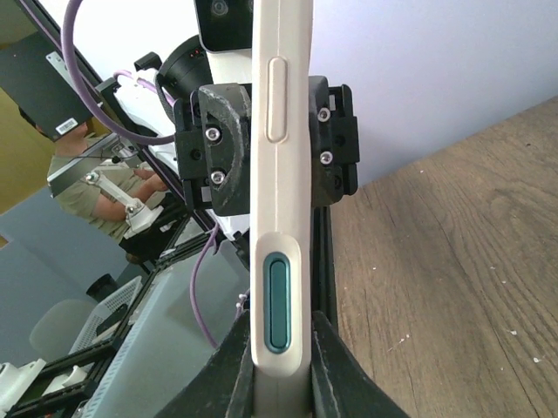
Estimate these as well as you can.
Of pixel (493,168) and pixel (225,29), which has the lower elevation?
pixel (493,168)
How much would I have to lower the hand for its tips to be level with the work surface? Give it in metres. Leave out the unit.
0.298
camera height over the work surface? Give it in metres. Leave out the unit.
0.362
